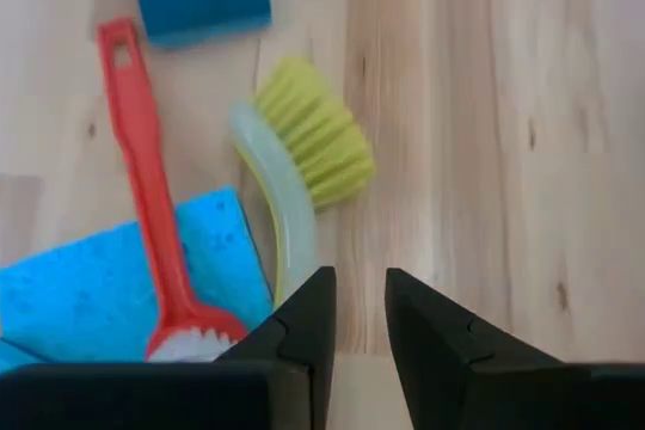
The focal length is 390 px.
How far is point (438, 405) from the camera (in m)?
0.070
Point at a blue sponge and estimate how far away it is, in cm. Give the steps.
Position in the image: (182, 22)
Edge pixels: (145, 23), (268, 23)
Size in the image = 268 - 145 = 123 px
Real size ≈ 6.0 cm
Depth = focal length * real size / size in the image = 390 * 6.0 / 123 = 19.0 cm
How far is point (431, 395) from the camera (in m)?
0.073
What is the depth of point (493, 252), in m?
0.184
